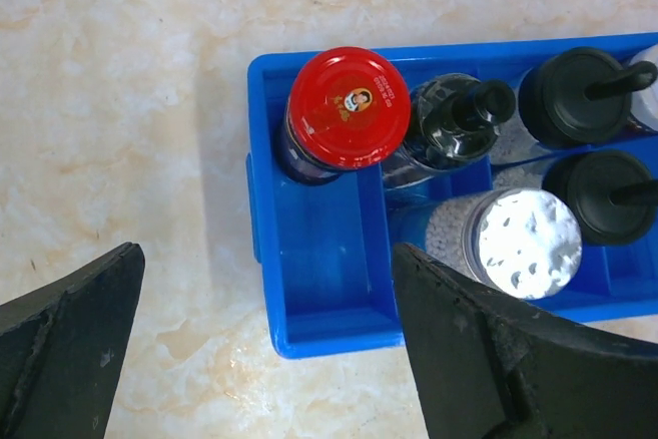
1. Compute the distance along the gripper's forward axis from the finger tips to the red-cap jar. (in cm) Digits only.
10.1
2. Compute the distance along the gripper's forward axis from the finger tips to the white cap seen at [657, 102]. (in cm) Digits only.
15.4
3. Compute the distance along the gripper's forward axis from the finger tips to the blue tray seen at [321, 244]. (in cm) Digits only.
12.5
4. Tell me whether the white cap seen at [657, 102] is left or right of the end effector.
right
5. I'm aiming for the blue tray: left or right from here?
right
